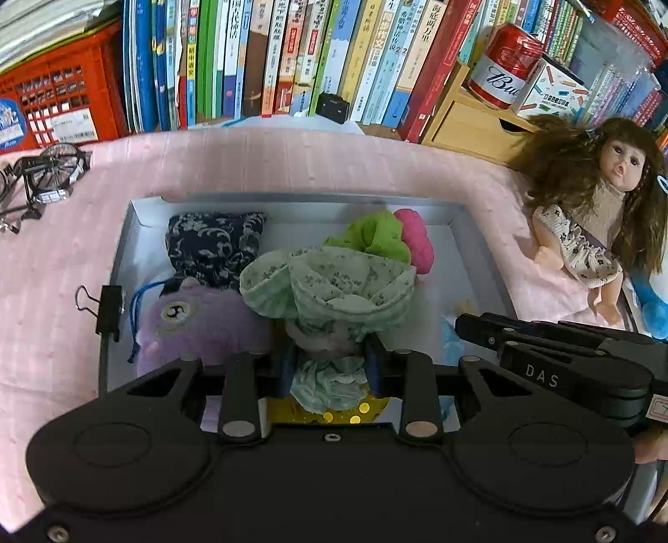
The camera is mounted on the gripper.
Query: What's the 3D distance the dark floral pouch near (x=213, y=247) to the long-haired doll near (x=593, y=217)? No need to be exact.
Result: around 0.43 m
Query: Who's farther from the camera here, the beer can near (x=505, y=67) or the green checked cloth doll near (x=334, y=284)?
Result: the beer can
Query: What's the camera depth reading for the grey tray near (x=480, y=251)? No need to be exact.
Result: around 0.26 m
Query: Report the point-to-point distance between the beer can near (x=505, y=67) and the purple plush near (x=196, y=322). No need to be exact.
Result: around 0.39 m
